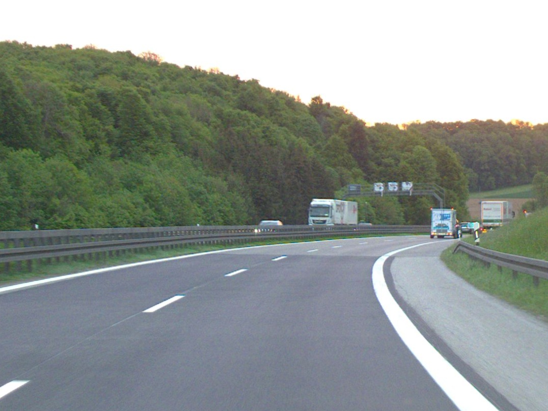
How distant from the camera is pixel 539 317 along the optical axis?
26.4 m

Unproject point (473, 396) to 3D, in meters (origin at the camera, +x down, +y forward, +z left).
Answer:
(1.64, 15.00, -1.72)

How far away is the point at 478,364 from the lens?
18.4 metres

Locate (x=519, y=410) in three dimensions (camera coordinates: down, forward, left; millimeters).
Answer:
(1618, 13804, -1952)

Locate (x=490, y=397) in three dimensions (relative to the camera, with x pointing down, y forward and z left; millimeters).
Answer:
(1635, 14906, -1856)

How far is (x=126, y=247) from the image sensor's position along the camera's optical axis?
56089 mm

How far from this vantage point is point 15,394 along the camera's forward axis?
14.8m

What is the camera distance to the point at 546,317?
87.3ft

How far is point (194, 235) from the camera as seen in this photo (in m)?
72.1

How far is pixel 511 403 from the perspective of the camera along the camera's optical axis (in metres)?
14.5

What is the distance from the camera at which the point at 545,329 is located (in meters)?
24.1

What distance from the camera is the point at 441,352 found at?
19794mm
